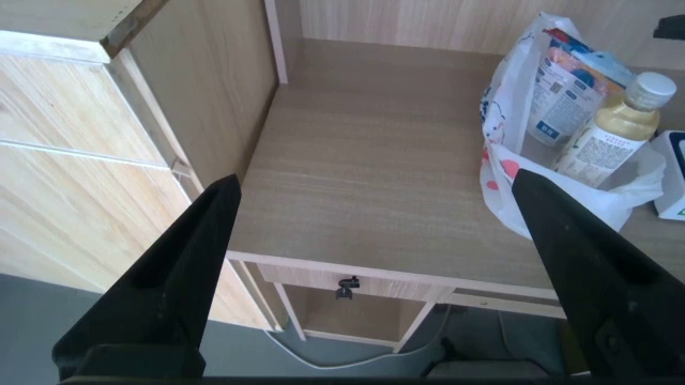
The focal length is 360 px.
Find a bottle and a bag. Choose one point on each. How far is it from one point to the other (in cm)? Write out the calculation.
Bottle: at (603, 144), depth ≈ 41.1 cm
Bag: at (632, 186), depth ≈ 41.1 cm
Gap in the image plane ≈ 5.9 cm
Depth gap = 41.1 − 41.1 = 0.0 cm
Straight-line distance = √(gap in the image plane² + depth gap²) = √(5.9² + 0.0²) = 5.9 cm
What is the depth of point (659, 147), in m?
0.48
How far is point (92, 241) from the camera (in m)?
0.62
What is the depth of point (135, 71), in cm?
28.9
